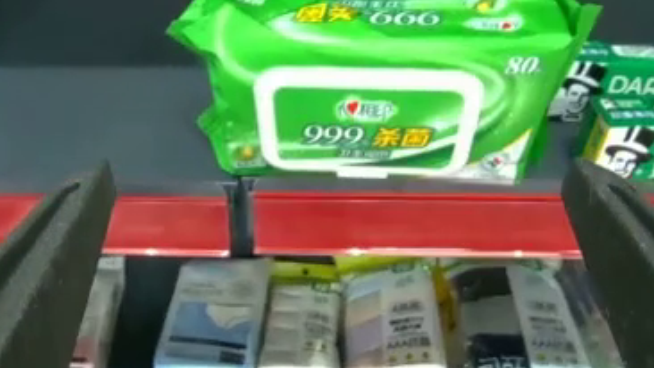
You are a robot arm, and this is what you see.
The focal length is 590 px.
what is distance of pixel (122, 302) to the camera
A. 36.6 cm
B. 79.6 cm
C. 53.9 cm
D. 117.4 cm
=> B.
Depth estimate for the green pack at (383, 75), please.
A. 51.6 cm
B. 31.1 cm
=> B.
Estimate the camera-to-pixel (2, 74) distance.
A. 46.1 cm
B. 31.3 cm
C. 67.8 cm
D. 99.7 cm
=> A.
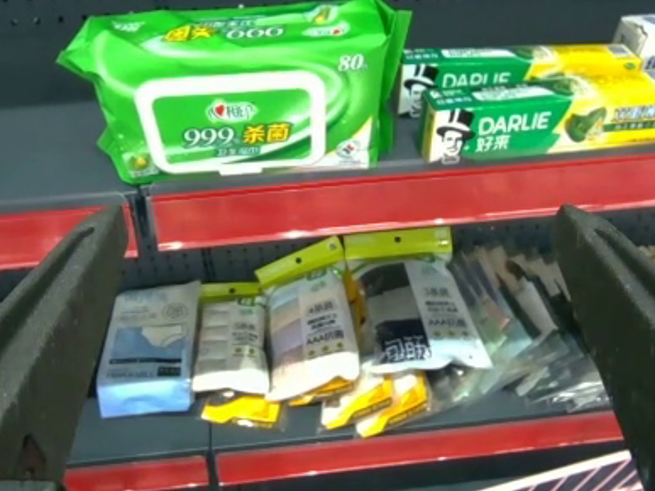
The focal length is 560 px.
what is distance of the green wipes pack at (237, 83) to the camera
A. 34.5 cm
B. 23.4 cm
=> A.
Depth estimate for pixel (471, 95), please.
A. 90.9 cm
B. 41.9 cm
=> B.
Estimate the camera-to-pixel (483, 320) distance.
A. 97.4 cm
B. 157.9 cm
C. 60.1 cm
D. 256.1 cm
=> A.
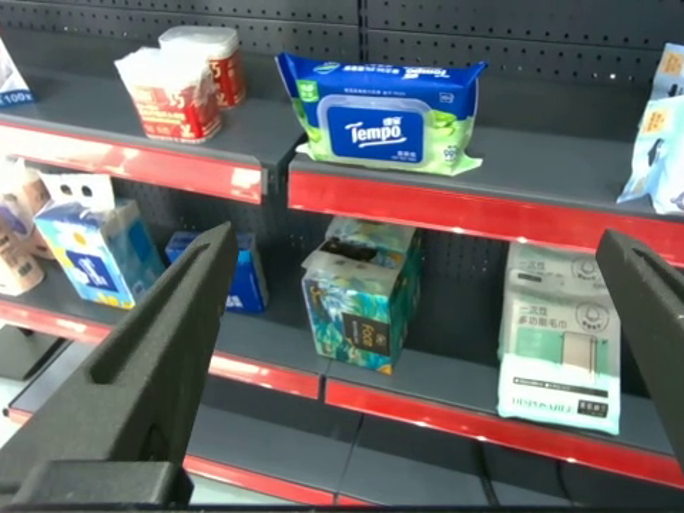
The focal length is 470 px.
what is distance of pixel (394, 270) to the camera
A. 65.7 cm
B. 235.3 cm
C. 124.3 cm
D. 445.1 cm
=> A.
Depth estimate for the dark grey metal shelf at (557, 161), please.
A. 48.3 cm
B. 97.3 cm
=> A.
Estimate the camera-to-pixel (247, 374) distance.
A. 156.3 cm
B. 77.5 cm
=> B.
